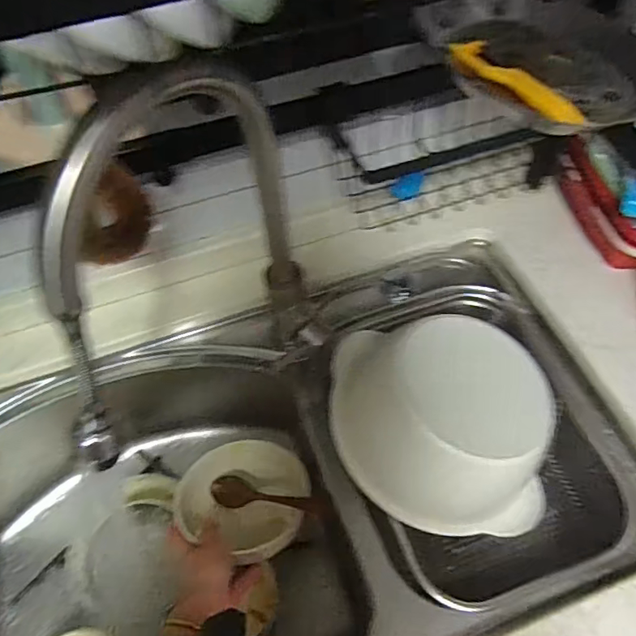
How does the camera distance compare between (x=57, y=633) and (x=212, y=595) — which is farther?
(x=57, y=633)

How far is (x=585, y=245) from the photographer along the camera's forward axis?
0.670 metres

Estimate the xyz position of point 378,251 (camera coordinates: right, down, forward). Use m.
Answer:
(0.079, -0.087, 0.683)

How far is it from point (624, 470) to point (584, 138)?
14.46 inches

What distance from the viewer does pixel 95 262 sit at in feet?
1.575

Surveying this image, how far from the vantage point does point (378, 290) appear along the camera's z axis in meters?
0.688

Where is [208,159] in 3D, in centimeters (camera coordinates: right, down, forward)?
(-11.1, -16.2, 53.4)

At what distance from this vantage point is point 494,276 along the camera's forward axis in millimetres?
687

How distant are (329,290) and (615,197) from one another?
34.3 centimetres

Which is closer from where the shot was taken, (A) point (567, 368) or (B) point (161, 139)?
(B) point (161, 139)

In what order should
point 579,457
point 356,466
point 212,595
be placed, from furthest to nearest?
point 579,457
point 356,466
point 212,595

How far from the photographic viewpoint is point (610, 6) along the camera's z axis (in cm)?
52.1

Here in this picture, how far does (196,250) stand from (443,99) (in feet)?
1.075

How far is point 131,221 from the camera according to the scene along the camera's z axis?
484mm

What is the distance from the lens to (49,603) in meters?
0.668

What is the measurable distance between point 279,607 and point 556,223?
1.943ft

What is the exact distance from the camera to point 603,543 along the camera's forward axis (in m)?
0.534

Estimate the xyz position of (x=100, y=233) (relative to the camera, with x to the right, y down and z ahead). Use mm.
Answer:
(-197, -77, 475)

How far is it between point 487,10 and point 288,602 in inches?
26.89

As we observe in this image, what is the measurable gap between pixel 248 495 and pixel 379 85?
1.622 feet

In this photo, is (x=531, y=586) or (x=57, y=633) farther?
(x=57, y=633)

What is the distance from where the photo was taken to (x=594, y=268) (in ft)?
2.146

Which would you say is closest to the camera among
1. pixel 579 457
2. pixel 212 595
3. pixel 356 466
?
pixel 212 595
